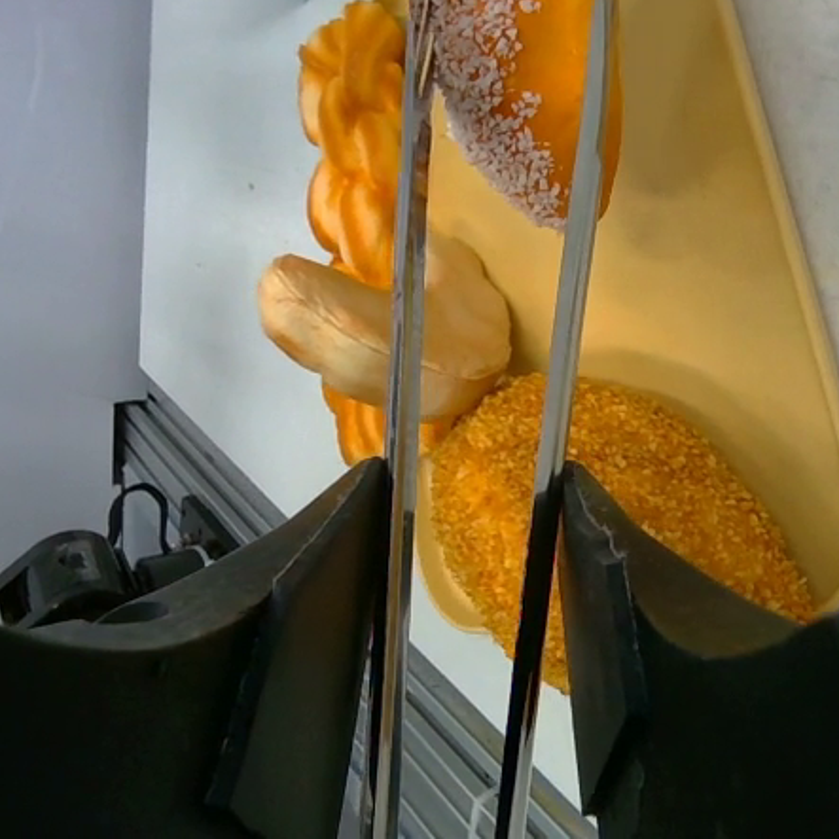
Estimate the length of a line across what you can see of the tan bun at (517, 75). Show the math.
True size ~ 3.1 cm
Edges: (435, 71), (583, 79)
Size in pixels = sqrt((583 - 435)**2 + (79 - 71)**2) = 148 px
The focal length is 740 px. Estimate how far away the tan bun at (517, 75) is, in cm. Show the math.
Depth = focal length * true size / size in pixels = 740 * 3.1 / 148 = 15.5 cm
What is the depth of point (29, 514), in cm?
76.4
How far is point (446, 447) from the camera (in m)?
0.28
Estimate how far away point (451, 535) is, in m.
0.26
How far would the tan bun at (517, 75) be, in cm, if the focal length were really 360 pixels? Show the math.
Depth = focal length * true size / size in pixels = 360 * 3.1 / 148 = 7.5 cm
